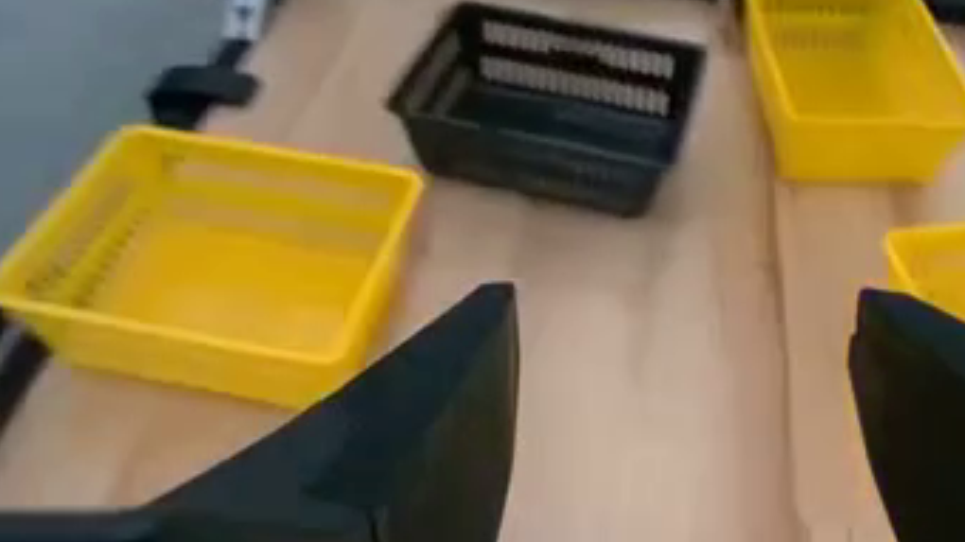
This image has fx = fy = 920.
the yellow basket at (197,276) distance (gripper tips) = 15.5 inches.
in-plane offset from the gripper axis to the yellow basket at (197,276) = 8.2 inches left / 6.0 inches down.
